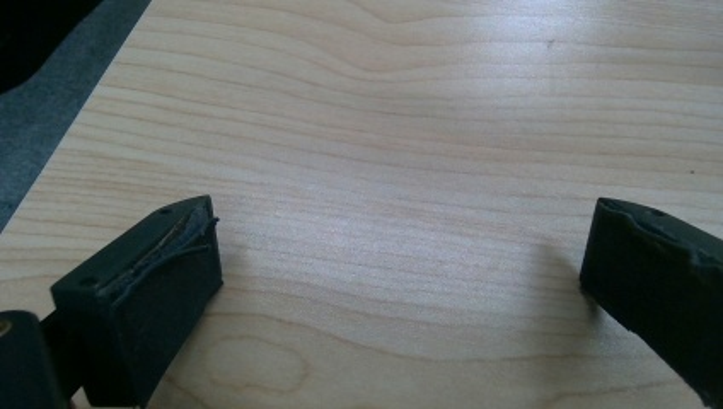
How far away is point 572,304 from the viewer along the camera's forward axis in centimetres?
9.3

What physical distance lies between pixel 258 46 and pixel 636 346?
0.468 feet

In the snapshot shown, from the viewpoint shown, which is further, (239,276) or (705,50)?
(705,50)

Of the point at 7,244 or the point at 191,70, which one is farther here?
the point at 191,70

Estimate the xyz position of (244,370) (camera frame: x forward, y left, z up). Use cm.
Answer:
(8.8, 2.8, -4.0)

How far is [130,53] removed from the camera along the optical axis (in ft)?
0.422

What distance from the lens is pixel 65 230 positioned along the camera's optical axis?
10.2cm

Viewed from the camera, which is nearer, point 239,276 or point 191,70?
point 239,276

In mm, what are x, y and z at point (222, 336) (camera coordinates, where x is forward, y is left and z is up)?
(91, 34, -32)

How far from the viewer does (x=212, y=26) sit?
0.134m

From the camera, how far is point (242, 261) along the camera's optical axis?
9.9cm

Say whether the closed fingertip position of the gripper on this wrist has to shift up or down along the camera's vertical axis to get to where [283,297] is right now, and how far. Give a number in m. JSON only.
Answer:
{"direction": "down", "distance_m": 0.022}

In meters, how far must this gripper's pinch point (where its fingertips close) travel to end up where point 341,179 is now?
0.018

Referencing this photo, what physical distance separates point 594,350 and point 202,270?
0.093 metres

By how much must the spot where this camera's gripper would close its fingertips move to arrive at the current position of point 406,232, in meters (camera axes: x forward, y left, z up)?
(-0.010, -0.002, -0.006)

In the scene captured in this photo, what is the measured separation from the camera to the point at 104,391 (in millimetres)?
61

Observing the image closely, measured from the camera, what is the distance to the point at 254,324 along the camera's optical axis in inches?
3.62

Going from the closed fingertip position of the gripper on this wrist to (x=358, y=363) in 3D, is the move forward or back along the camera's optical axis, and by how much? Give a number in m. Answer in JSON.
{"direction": "back", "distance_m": 0.023}

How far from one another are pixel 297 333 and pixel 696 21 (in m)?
0.174

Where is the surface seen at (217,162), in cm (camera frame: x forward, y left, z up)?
(11.1, 4.3, 1.3)

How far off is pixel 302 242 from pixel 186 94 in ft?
0.216

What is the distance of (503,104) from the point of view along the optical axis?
11.9 centimetres

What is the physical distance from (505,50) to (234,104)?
0.094 m

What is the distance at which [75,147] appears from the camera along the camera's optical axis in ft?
0.372
